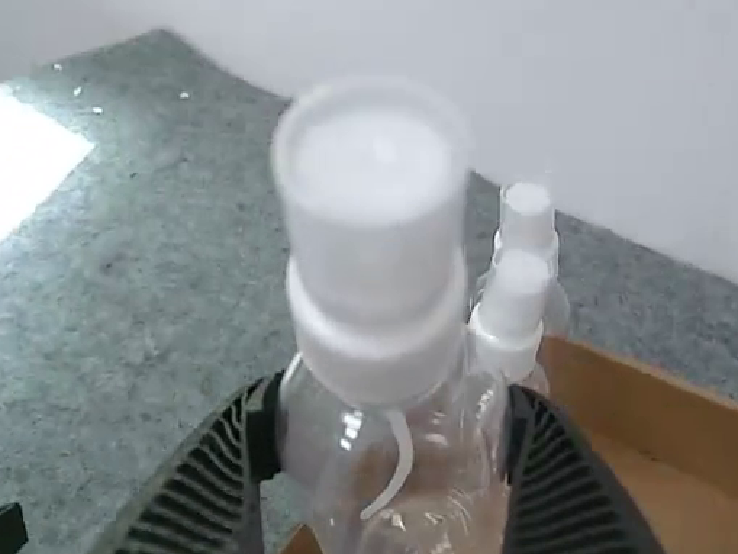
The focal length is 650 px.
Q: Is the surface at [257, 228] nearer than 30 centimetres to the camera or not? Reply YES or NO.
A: NO
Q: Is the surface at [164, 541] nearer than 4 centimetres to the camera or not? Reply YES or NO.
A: NO
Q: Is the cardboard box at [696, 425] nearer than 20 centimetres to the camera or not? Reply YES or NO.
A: NO
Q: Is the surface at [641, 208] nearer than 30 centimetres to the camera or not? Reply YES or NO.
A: NO
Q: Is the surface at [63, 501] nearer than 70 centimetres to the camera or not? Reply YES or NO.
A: YES
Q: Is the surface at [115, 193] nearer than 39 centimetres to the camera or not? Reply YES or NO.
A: NO
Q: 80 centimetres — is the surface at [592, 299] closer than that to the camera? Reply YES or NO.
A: YES
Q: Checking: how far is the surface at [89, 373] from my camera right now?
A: 36.3 centimetres
